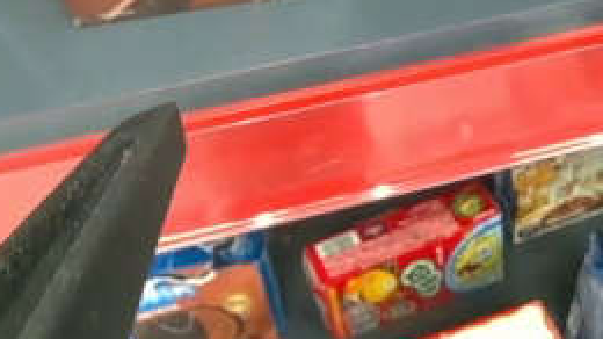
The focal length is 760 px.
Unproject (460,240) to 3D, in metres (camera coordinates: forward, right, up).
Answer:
(0.593, 0.129, -0.056)

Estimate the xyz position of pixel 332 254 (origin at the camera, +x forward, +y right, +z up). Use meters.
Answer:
(0.594, 0.027, -0.066)

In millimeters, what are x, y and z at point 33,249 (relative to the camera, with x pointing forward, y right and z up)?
(95, -31, -10)

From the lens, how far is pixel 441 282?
2.062 ft

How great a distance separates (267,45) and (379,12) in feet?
0.133

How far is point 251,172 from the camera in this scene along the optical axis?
255 millimetres

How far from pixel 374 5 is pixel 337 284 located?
35.4 cm

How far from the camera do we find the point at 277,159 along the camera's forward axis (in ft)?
0.831

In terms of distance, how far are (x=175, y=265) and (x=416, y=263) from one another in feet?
0.610

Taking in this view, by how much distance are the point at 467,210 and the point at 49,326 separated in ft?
1.753

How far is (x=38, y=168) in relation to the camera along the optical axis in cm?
24.4

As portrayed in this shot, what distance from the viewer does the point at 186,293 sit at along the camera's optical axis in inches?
23.66

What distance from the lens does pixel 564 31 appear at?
25.5 centimetres

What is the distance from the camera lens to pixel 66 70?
266mm

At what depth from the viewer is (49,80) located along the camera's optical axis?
0.865 feet

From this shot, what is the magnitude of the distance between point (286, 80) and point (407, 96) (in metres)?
0.041

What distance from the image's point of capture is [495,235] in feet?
1.968
